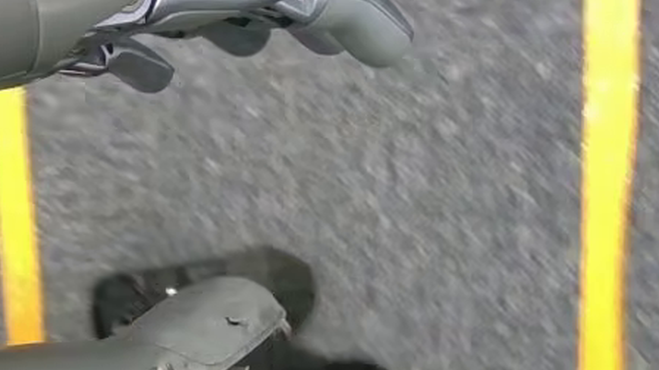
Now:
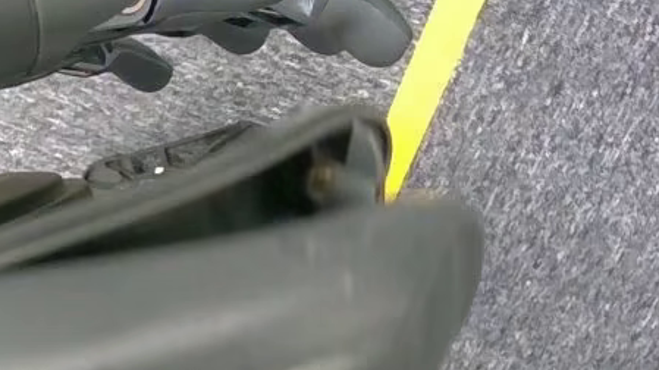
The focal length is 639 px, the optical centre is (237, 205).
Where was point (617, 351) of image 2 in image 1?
out of view
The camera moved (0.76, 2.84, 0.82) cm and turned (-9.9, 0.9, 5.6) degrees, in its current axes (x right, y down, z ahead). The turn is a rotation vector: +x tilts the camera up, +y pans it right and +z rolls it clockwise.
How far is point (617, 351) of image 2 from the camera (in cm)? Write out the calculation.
Match in image 1: out of view, so can't triangulate
Depth by eye ≈ 19.7 cm
